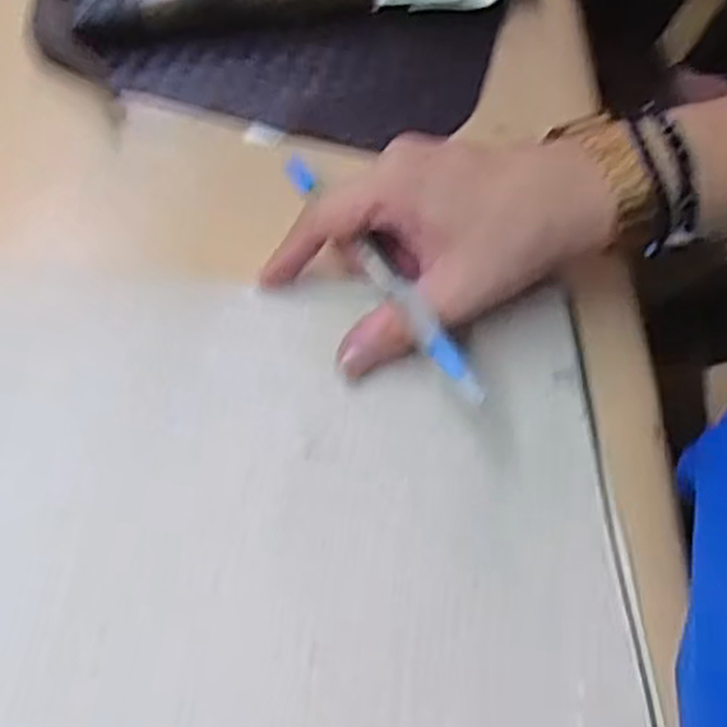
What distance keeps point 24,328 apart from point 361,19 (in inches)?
10.60

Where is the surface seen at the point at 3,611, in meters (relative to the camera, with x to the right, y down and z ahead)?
(-0.124, 0.084, 0.302)

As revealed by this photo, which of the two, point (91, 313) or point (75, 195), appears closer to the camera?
point (91, 313)

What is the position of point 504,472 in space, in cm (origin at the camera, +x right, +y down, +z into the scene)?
(5.4, 4.1, 33.9)

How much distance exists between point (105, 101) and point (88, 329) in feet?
0.485

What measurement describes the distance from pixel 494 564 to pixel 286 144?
0.769 ft

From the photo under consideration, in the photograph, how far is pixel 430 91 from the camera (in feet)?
1.516

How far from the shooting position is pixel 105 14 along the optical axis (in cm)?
44.6

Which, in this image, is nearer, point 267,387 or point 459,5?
point 267,387

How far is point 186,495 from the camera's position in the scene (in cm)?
33.4

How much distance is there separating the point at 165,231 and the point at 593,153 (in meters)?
0.200

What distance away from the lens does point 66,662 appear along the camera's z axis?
0.297 metres

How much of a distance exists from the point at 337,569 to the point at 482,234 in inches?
5.45

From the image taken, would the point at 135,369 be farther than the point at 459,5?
No

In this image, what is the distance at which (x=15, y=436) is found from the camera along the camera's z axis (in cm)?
33.6

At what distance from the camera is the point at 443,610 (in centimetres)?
31.6

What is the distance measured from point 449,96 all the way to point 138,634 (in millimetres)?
313

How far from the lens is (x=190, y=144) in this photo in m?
0.434

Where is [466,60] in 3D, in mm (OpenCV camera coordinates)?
(59, -175, 475)

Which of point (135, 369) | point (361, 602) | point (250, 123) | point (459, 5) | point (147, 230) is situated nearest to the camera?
point (361, 602)

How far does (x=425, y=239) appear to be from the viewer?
1.125ft

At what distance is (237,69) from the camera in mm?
456

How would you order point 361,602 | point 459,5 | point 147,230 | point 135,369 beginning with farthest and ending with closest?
point 459,5 > point 147,230 > point 135,369 > point 361,602
